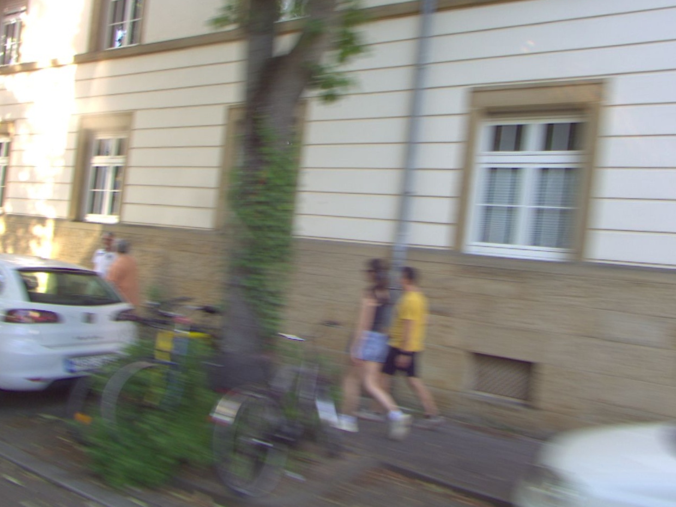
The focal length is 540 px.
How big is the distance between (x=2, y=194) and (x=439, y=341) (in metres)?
10.2

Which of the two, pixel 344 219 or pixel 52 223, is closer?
pixel 344 219

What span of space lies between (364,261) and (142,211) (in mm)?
4557

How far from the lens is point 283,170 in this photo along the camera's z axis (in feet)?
14.7

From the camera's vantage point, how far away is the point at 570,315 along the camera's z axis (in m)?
5.85

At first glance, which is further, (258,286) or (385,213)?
(385,213)

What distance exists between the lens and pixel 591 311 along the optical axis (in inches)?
227

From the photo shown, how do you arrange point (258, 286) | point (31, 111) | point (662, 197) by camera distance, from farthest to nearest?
1. point (31, 111)
2. point (662, 197)
3. point (258, 286)

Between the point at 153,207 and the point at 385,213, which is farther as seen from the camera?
the point at 153,207

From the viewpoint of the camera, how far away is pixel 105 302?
5711 millimetres

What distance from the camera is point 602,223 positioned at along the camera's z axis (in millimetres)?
5856

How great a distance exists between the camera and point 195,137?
29.6 feet

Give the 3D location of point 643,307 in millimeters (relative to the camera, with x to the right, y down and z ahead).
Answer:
(3156, 542, 5520)

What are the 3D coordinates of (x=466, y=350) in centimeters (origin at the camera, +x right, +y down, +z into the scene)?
(154, 112, 636)

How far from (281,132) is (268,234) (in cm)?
82

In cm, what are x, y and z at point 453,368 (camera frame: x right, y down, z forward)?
(140, 134, 644)

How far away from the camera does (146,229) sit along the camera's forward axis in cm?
939

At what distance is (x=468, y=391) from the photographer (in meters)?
6.48

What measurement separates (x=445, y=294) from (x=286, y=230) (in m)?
2.77

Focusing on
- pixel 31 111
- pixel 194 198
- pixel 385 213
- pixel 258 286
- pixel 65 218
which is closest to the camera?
pixel 258 286

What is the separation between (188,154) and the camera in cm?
909

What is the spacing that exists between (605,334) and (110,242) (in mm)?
7702

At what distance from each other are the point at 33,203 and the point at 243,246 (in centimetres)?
872
